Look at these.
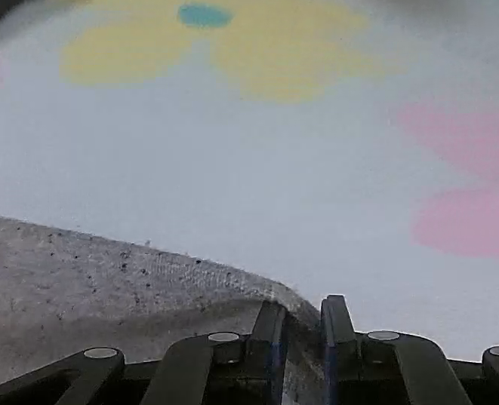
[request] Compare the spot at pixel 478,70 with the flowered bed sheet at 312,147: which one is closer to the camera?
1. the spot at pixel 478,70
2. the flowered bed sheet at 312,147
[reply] 2
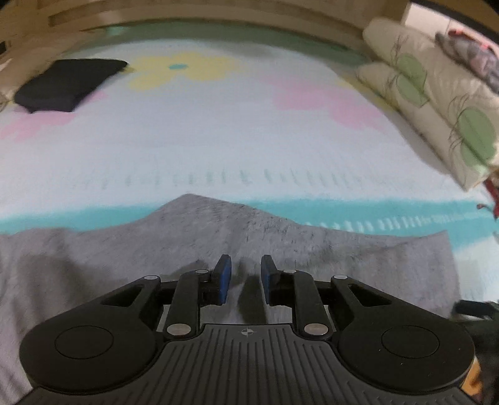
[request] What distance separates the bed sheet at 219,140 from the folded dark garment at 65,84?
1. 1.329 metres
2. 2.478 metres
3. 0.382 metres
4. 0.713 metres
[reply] 3
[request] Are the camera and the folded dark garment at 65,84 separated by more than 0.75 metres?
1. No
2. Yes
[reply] 1
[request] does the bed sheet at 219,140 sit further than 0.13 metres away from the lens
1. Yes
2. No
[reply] 1
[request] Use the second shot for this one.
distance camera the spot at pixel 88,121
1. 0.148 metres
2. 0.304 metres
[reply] 2
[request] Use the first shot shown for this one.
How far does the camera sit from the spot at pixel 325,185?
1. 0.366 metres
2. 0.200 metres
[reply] 1
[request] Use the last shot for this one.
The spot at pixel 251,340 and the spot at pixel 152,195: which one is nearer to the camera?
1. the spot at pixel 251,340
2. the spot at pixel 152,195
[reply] 1
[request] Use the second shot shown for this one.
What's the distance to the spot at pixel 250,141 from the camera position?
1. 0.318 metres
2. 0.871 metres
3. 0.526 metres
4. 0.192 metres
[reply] 1
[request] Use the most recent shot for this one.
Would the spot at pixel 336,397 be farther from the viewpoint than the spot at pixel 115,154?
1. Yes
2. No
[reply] 2
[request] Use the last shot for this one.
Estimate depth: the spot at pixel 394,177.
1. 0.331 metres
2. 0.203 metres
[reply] 1
